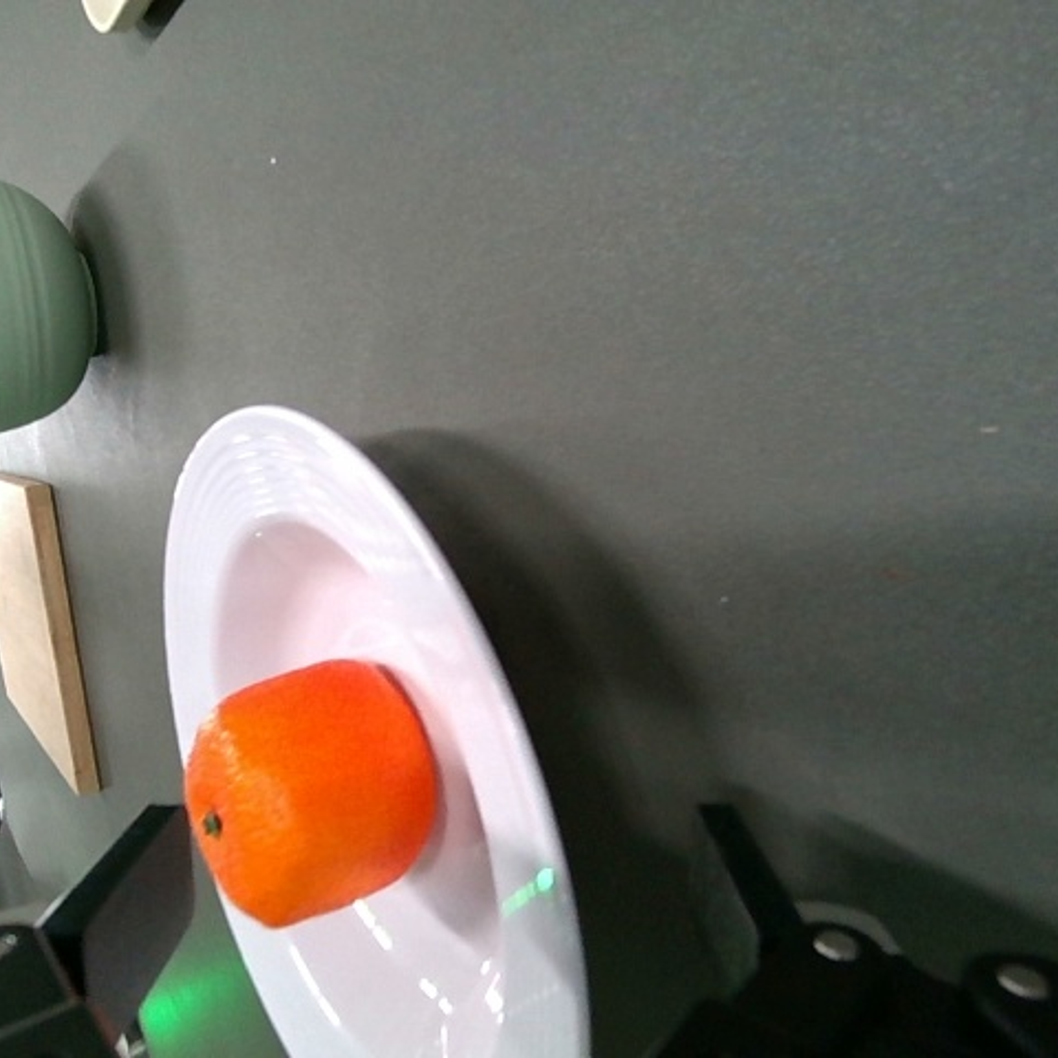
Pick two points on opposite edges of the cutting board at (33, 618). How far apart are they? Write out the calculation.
True size ≈ 24.5 cm
Endpoints: (8, 475), (60, 771)
Size in the image = √((60 - 8)² + (771 - 475)²) = 301 px
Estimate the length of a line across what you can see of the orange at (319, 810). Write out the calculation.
True size ≈ 6.0 cm
Endpoints: (272, 680), (352, 900)
Size in the image = √((352 - 272)² + (900 - 680)²) = 234 px
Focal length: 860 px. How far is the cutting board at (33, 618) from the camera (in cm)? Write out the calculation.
Distance from the camera = focal length · true size / size in the image = 860 · 24.5 / 301 = 70.0 cm
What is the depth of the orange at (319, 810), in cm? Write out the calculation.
Distance from the camera = focal length · true size / size in the image = 860 · 6.0 / 234 = 22.1 cm
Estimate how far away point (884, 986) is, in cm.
9.8
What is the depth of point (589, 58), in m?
0.160
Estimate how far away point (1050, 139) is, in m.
0.105
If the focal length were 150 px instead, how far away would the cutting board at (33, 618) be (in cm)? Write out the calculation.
Distance from the camera = focal length · true size / size in the image = 150 · 24.5 / 301 = 12.2 cm
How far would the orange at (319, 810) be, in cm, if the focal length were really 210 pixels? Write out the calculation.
Distance from the camera = focal length · true size / size in the image = 210 · 6.0 / 234 = 5.4 cm
